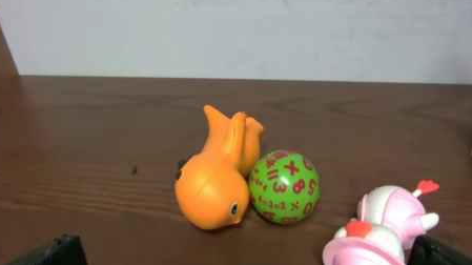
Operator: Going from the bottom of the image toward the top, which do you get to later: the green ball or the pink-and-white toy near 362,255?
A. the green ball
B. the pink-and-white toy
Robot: A
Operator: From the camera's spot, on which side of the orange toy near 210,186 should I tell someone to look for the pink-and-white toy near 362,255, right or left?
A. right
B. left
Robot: A
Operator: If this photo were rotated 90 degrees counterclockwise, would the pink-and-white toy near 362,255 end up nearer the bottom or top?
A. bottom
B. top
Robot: B
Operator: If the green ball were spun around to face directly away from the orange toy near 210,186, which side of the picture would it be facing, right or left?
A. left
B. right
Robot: B
